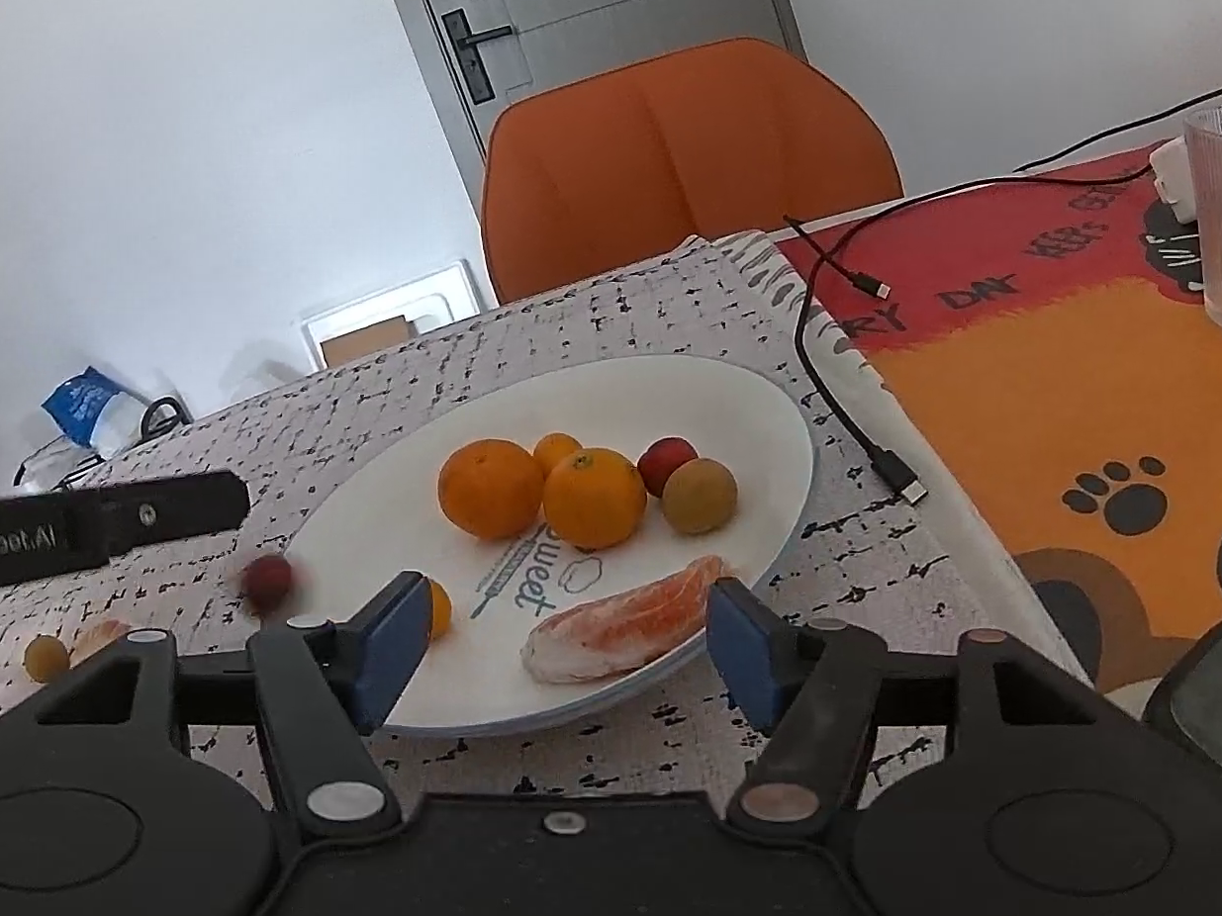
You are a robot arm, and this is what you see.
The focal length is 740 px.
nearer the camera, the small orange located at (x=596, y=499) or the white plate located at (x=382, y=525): the small orange
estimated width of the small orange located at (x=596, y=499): 1.5 inches
